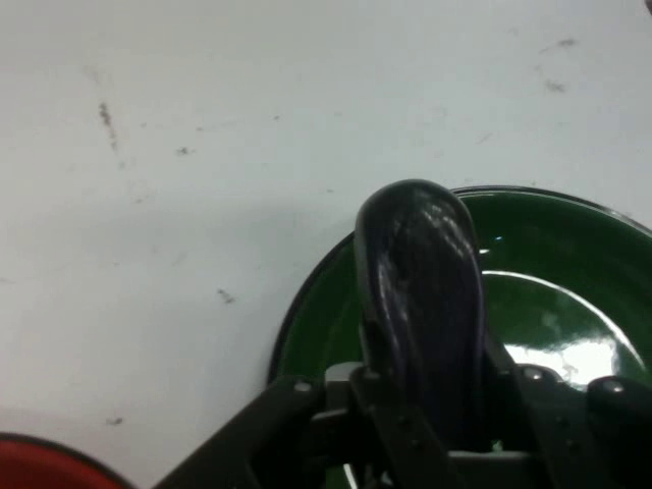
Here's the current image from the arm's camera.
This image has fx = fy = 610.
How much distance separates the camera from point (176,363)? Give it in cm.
29.8
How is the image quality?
The image is somewhat soft and grainy, with the gripper in dark shadow.
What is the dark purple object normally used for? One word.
Eating
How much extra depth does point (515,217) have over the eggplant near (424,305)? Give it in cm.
14.6
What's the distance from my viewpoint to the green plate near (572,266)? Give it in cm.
30.5
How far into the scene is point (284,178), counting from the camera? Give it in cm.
34.2
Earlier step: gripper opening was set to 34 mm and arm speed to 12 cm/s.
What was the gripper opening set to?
34 mm
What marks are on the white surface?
small dark scuffs and specks
